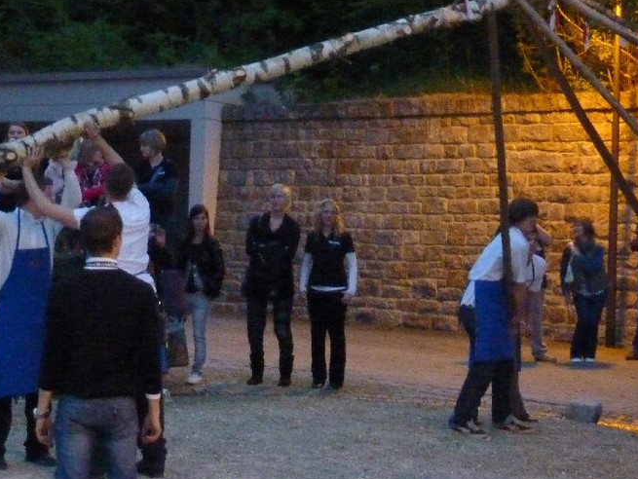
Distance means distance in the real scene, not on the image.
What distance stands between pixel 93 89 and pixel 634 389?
10311 mm

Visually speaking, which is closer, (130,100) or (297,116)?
(130,100)

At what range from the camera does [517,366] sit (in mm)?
10114

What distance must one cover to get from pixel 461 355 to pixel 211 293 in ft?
13.9

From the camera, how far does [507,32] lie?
67.5 ft

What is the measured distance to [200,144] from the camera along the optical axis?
1910 centimetres

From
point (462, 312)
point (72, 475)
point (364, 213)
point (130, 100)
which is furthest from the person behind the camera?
point (364, 213)

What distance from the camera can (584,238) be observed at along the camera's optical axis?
15.1 meters

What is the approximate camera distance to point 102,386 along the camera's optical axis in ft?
17.5

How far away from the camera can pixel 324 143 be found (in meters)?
18.6

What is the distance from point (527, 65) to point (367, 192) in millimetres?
2698

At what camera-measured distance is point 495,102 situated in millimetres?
9388

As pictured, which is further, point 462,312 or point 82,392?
point 462,312

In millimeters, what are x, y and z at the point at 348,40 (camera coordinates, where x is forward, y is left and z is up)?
(8254, -177, 1207)

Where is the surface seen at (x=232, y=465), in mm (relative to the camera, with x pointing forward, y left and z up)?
(8454, 537, -1400)

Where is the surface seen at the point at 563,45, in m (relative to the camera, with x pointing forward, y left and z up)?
(8.29, -1.48, 1.18)

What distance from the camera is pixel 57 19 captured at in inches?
1028

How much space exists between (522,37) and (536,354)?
476cm

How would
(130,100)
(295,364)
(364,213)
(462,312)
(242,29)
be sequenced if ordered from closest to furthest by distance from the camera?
(130,100) → (462,312) → (295,364) → (364,213) → (242,29)

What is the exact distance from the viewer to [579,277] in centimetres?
1517

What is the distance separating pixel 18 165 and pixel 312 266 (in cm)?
481

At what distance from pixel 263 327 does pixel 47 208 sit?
4986 millimetres

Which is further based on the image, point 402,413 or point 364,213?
point 364,213
